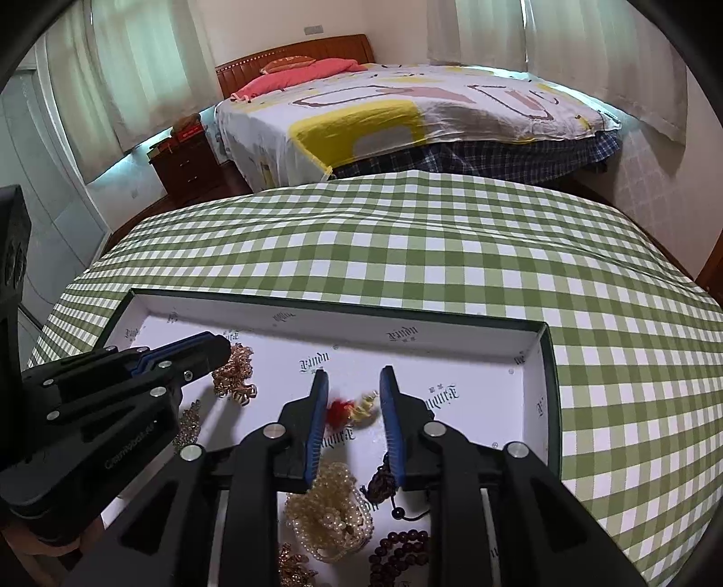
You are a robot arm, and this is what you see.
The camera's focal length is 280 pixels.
Question: Give a pixel on the green checked table, and its distance along the optical axis in cm.
Answer: (406, 252), 20.5 centimeters

Question: The point at (451, 136) is how far from the camera? (in cm) Number only.
Answer: 40.6

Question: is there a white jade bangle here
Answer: No.

Question: Find a shallow white-lined box. Give the pixel, then the depth in cm.
Answer: (452, 334), 14.0 centimeters

Question: At which pixel can you see a bed, and how far away, in cm?
Answer: (406, 113), 35.5 centimeters

Question: Which has more distance from the camera: the point at (523, 175) or the point at (262, 504)?
Answer: point at (523, 175)

